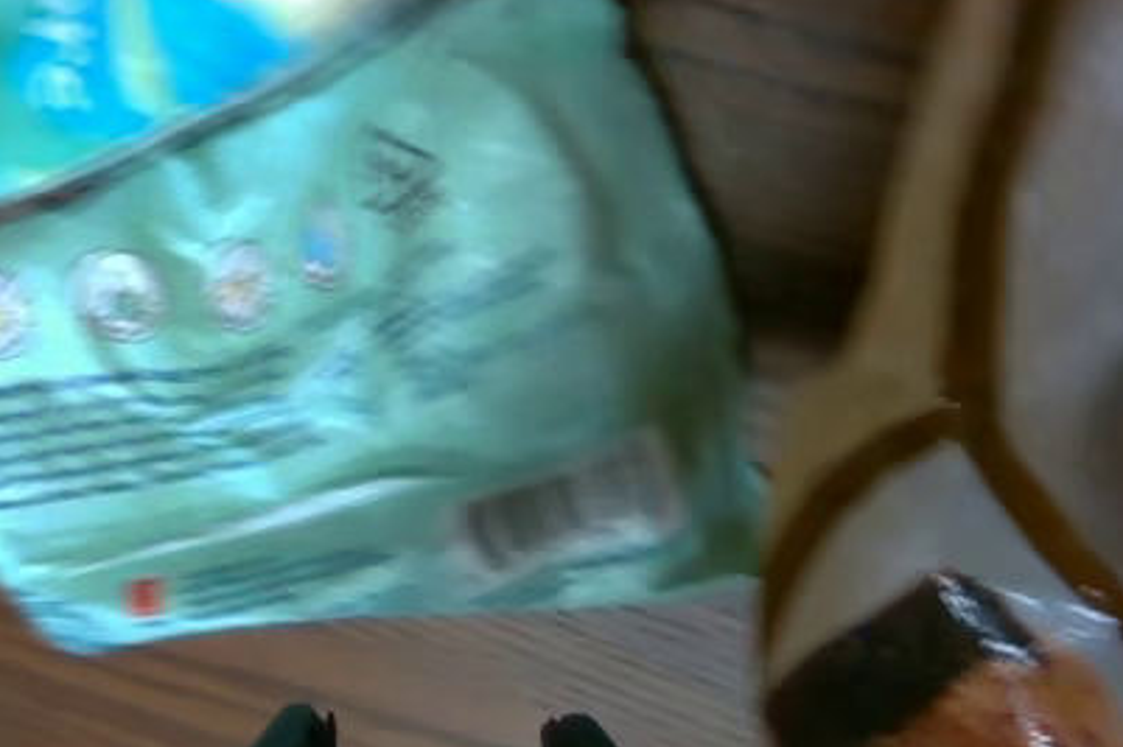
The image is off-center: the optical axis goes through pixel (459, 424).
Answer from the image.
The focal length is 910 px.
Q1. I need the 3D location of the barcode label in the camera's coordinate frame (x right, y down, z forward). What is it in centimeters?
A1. (1.7, 1.1, 11.2)

